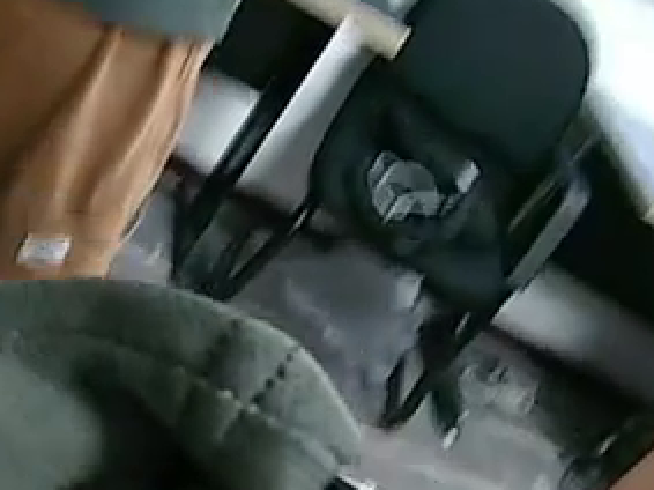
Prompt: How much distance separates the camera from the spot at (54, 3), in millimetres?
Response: 947 millimetres

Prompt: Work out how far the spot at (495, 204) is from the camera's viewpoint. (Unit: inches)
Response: 83.9 inches

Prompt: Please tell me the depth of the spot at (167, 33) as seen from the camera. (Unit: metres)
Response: 0.963 metres

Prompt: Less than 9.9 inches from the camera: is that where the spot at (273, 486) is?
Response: yes

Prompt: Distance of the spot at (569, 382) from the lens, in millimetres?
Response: 2853 millimetres

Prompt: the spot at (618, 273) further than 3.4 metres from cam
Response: no

